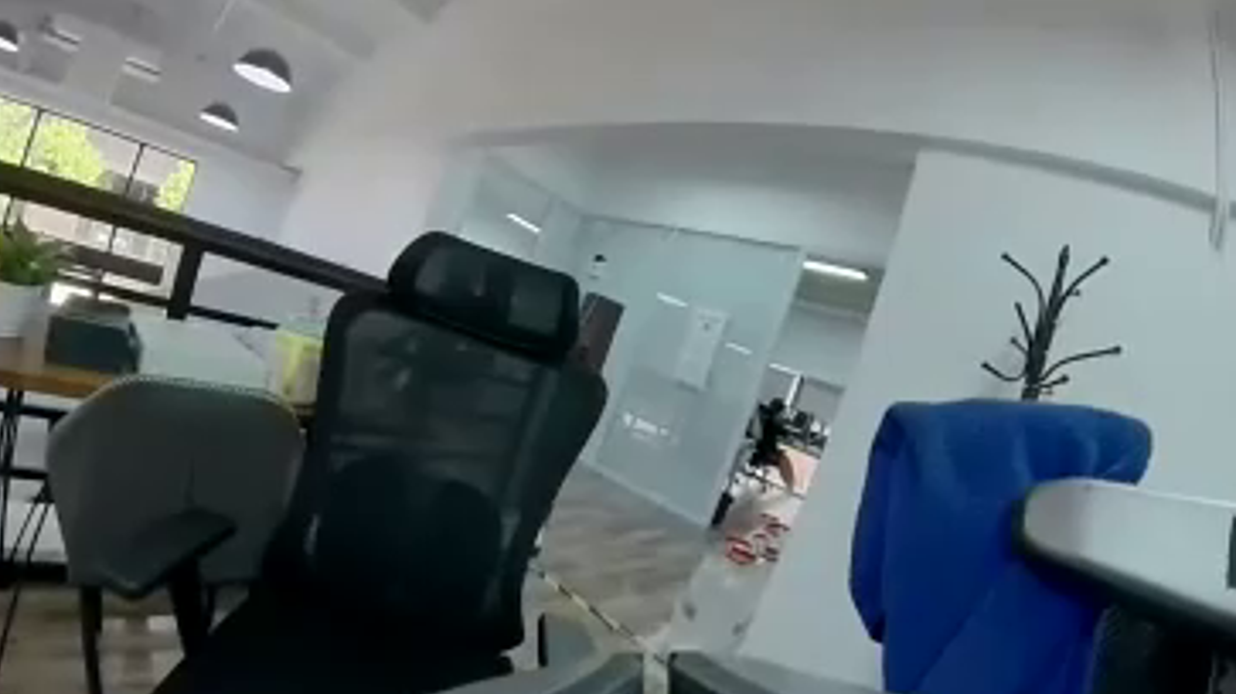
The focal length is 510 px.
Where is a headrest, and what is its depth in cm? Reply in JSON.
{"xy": [457, 284], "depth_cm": 89.8}
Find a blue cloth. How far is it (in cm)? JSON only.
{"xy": [985, 634], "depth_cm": 11.9}
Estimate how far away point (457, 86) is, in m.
3.42
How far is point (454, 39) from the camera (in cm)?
362.7
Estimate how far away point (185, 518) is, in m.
0.57
